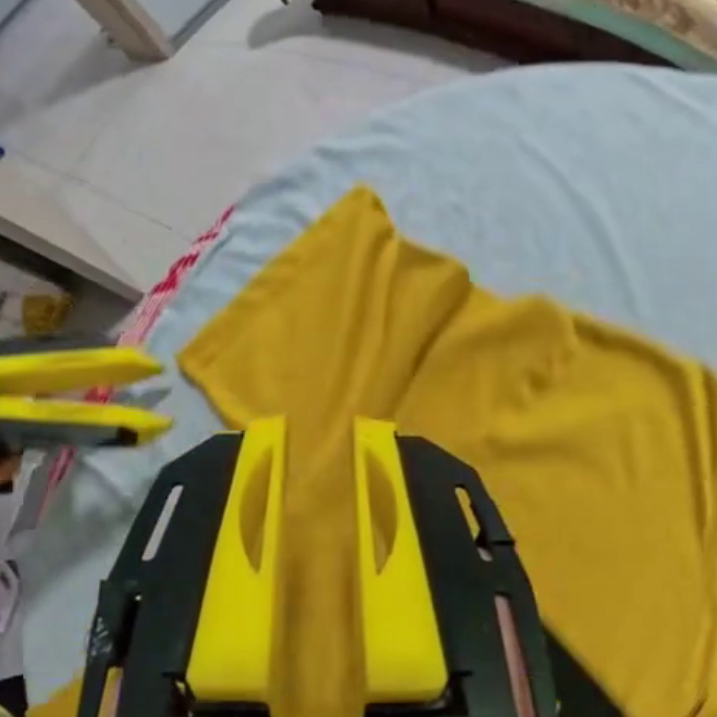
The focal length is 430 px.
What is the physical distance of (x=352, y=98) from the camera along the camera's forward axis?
1.323 metres

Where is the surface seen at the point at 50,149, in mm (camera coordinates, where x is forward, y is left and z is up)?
(1617, 1396, 1056)

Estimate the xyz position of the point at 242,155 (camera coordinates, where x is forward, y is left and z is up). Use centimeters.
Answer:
(132.3, 36.2, 67.4)

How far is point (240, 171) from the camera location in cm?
130.1

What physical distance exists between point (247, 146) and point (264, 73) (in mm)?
392

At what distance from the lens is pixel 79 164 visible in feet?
4.963

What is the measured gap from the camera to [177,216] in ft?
4.224

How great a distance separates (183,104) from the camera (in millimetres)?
1479

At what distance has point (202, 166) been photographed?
1343 mm

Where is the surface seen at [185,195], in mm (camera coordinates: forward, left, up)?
(1313, 550, 550)

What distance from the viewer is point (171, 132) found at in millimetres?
1437

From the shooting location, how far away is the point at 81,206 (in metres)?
1.415

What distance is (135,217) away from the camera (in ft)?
4.339
